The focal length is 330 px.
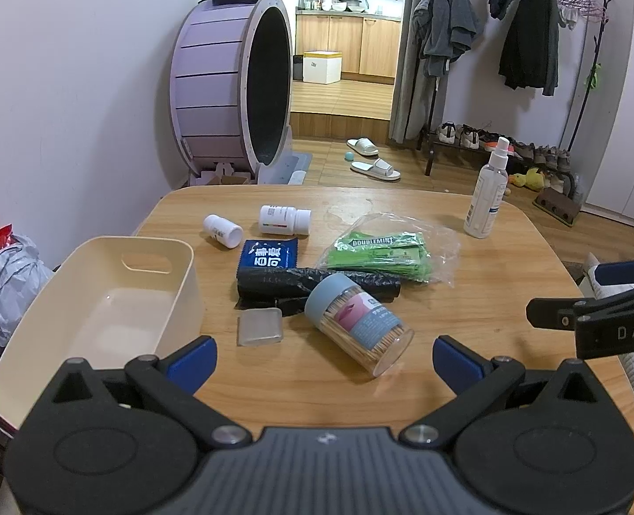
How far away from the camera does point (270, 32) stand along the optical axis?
1.292 meters

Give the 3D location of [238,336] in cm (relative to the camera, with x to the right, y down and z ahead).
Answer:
(-6.7, 6.8, 27.1)

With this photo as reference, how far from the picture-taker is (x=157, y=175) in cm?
117.8

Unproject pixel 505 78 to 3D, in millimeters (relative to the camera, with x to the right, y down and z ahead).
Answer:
(1171, -1129, 1587)

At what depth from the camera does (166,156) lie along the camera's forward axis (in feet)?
3.992

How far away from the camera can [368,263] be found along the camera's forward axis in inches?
12.69

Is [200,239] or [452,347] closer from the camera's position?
[452,347]

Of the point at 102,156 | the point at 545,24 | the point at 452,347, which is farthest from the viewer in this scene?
the point at 545,24

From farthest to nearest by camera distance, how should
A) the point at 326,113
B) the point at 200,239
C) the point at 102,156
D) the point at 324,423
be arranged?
the point at 326,113 → the point at 102,156 → the point at 200,239 → the point at 324,423

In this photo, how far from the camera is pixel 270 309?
28.6cm

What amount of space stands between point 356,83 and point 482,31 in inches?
67.30

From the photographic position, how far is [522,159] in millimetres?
1669

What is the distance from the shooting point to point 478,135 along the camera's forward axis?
5.598ft

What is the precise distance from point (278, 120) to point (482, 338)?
1602 mm

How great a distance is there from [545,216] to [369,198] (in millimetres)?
1565

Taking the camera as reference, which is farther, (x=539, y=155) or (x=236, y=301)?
(x=539, y=155)

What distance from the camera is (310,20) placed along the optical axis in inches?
110.74

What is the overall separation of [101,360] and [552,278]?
1.670 ft

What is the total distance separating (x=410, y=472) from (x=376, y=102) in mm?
2684

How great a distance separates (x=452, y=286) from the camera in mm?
330

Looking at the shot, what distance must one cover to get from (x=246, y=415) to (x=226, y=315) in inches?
4.03

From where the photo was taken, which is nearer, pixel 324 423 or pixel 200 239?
pixel 324 423

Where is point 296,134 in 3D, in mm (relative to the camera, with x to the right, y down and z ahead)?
(-141, -835, 2127)
